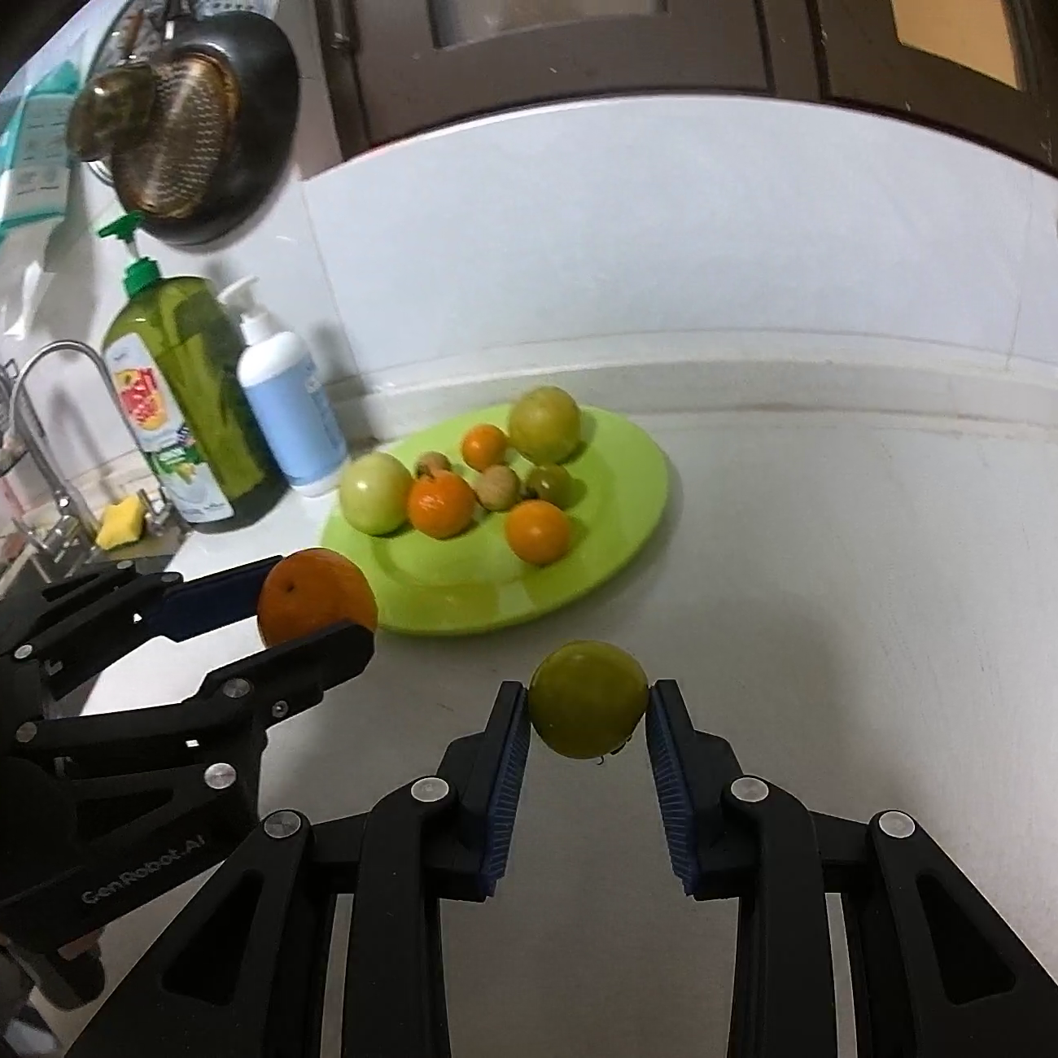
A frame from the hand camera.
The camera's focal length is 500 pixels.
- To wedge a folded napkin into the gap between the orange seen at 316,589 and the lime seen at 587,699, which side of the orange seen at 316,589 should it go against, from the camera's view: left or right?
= right
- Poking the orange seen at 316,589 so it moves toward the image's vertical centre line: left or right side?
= left
